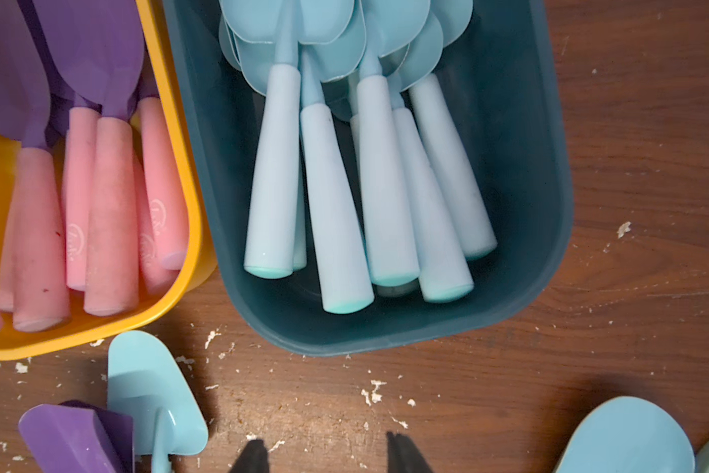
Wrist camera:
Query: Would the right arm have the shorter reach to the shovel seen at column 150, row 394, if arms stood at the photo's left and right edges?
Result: no
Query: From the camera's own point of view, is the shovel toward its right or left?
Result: left
